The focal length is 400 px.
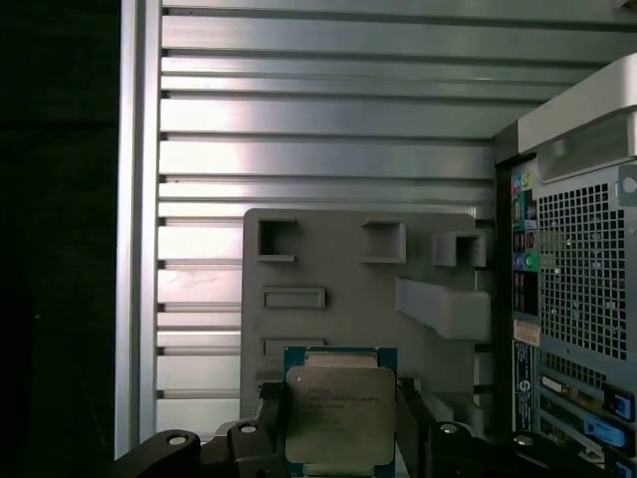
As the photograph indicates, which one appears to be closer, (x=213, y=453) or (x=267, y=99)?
(x=213, y=453)

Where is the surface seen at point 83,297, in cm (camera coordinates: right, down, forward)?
(-70.2, 16.3, 117.8)

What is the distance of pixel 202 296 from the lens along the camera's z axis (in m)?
0.365

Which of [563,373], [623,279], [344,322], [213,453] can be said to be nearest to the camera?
[213,453]

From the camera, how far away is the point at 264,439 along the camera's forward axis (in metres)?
0.105

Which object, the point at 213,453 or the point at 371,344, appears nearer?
the point at 213,453

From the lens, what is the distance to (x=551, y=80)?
388 mm

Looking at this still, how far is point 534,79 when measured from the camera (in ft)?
1.270

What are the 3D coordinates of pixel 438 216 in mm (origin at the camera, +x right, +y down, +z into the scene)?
(115, -25, 372)

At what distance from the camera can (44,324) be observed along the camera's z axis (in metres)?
1.171

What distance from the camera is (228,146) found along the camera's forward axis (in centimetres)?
37.0

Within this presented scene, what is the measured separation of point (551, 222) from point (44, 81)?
55.34 inches

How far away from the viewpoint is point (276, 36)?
1.231 ft

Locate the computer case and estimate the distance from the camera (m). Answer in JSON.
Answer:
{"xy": [578, 300], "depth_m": 0.278}

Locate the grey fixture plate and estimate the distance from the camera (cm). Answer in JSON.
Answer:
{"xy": [328, 255], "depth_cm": 36.4}

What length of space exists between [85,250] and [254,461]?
1.284m

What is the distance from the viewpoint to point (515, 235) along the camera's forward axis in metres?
0.358

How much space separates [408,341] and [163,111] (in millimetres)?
313

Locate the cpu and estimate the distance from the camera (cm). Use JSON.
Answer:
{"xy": [339, 410], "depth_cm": 15.1}

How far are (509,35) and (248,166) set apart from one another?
11.33 inches
